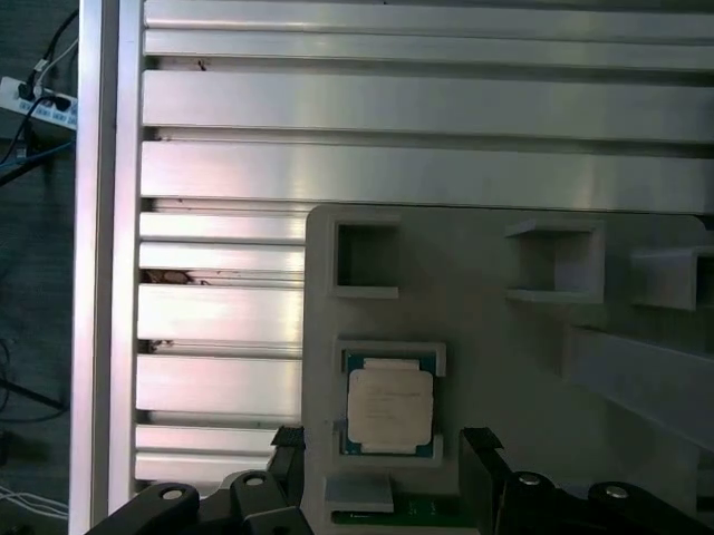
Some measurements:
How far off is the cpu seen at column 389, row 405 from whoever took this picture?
I'd say 223 millimeters.

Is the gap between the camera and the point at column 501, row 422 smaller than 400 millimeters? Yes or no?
yes

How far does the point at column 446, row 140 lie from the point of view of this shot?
The point at column 446, row 140 sits about 244 millimeters away.

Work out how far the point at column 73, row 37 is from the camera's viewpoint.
That's 1066 millimeters.

